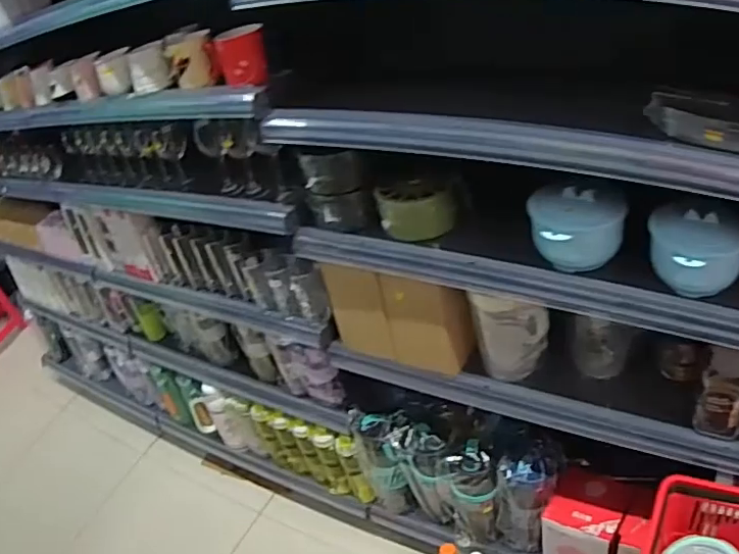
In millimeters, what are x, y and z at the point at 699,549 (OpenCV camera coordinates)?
(532, 447, 862)

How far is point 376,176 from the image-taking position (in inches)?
44.26

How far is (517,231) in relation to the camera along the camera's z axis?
3.330 ft

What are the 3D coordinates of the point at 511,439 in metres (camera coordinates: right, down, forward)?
(0.305, 0.354, 1.311)

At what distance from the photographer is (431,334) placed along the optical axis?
3.848 ft

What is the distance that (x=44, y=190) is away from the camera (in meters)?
1.750

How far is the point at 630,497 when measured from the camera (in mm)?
1274

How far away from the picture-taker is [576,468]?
139.0 cm

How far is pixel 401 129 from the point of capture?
877mm

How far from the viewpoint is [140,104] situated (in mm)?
1234

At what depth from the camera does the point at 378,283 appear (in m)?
1.161
